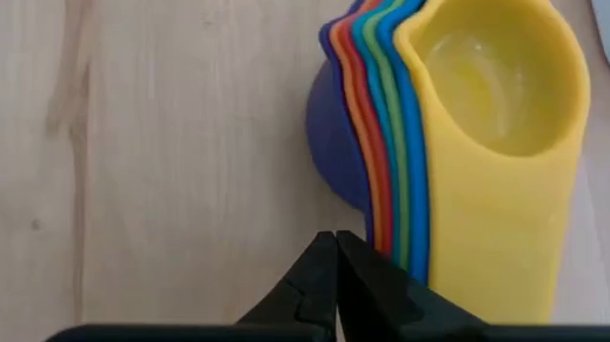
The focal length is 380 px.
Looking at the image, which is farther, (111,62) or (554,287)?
(111,62)

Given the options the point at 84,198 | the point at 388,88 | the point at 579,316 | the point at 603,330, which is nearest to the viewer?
the point at 603,330

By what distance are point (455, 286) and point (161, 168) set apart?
107 millimetres

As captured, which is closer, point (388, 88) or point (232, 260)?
point (388, 88)

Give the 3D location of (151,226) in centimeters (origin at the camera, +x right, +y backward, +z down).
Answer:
(-5.6, -13.7, 2.0)

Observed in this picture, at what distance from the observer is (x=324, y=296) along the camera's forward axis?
66 millimetres

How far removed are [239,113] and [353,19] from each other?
66 mm

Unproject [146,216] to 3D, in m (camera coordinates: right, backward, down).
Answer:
(-0.058, -0.137, 0.017)

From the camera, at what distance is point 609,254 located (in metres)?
0.193

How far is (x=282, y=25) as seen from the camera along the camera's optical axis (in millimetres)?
168

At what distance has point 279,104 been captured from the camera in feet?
0.526

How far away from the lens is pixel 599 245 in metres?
0.193

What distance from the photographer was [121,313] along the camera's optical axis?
128 mm

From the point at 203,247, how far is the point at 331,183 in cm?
5.4

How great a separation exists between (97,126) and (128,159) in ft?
0.055

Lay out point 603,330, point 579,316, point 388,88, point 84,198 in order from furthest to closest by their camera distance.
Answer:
point 579,316 → point 84,198 → point 388,88 → point 603,330

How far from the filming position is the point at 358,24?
0.102m

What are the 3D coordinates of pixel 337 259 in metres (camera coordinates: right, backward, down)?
(0.007, -0.086, 0.020)

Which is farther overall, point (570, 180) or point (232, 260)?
point (232, 260)

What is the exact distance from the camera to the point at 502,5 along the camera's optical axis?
0.349 feet

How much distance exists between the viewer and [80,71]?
141 mm

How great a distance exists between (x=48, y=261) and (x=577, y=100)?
0.169 metres
